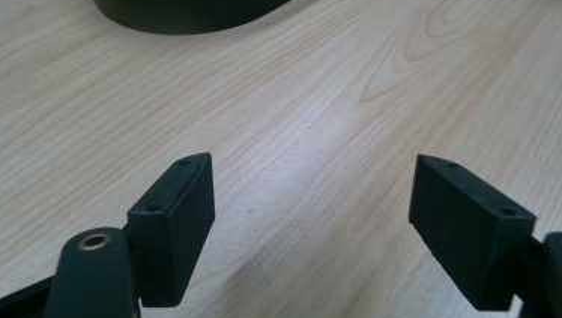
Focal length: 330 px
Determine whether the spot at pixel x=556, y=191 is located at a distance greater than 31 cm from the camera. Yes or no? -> no
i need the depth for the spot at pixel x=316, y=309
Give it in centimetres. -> 11 cm
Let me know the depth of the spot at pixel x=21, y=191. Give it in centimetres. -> 14 cm
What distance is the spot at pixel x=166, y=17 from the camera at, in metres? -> 0.19 m
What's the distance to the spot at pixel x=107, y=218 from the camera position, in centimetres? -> 13 cm
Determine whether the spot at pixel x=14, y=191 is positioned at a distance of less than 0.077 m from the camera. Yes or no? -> no
